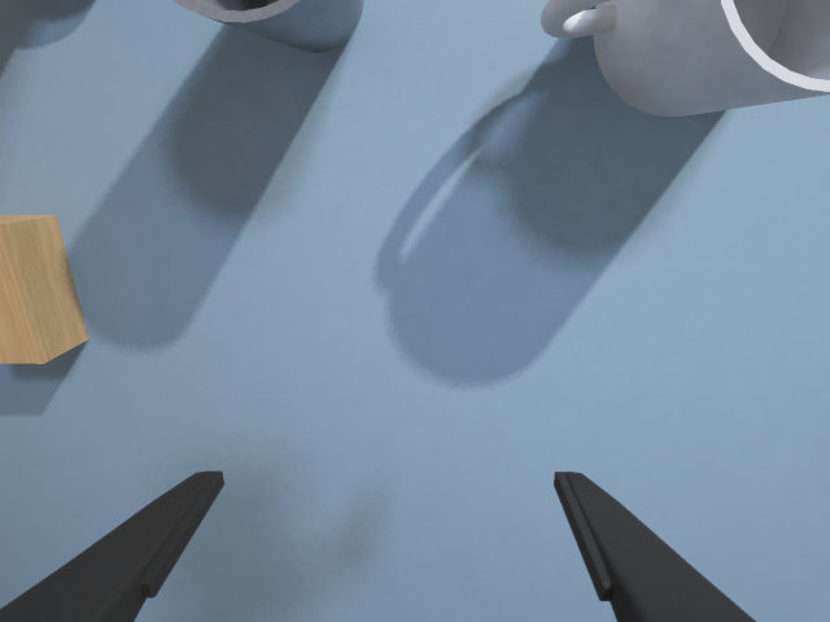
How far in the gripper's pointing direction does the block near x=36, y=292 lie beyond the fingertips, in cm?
around 13.7 centimeters
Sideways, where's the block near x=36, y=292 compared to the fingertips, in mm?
left by 203 millimeters
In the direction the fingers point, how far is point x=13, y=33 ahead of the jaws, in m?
around 0.162 meters
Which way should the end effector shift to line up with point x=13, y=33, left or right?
left
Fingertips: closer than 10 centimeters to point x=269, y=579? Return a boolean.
false
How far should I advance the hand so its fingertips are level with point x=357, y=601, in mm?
around 165 millimeters
